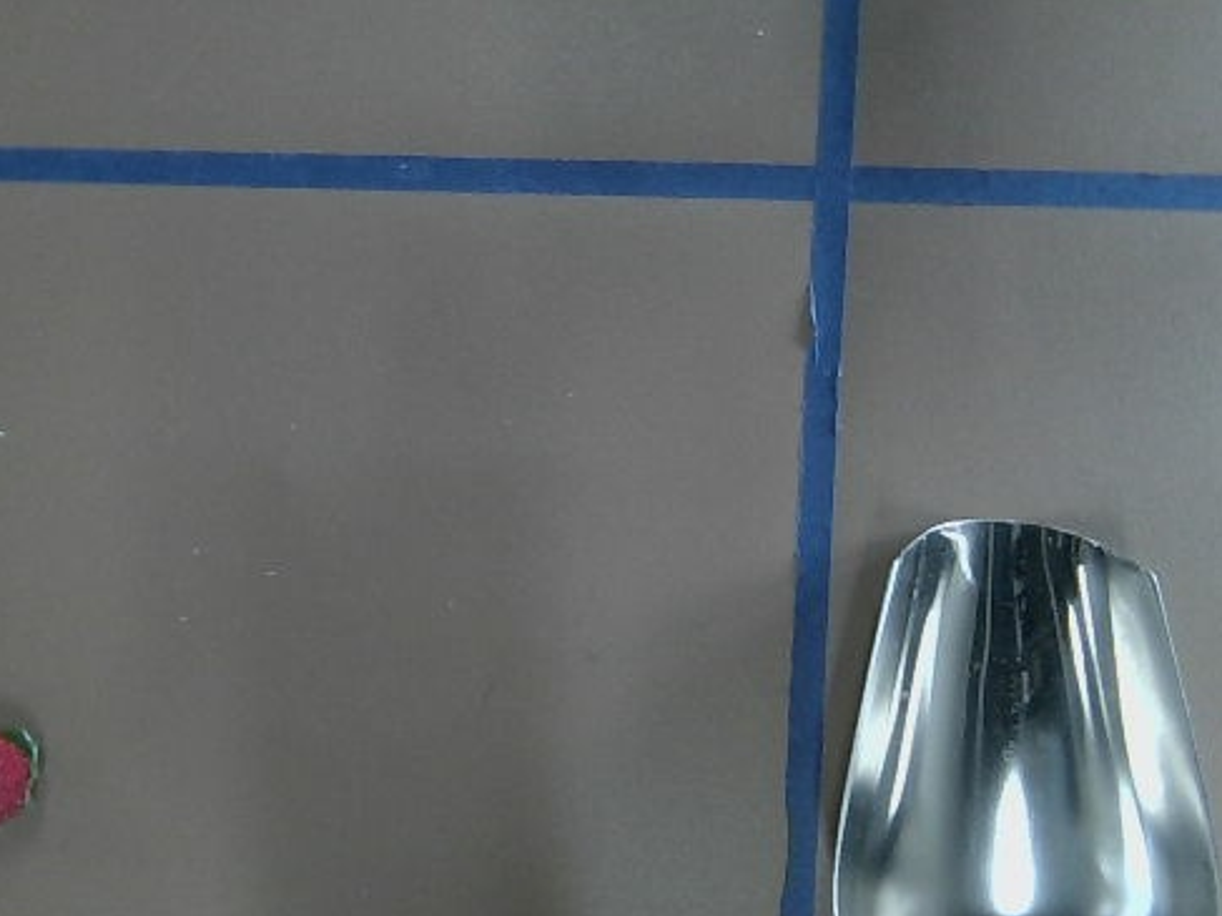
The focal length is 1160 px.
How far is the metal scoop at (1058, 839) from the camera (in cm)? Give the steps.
Actual size ≈ 9.9 cm
Edges: (836, 839), (1213, 839)
Size in pixels = 1213 − 836 = 377 px
Distance from the camera = focal length × actual size ÷ size in pixels = 1160 × 9.9 ÷ 377 = 30.5 cm
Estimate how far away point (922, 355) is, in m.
0.332
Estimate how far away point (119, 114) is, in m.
0.340
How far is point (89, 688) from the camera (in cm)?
34.7
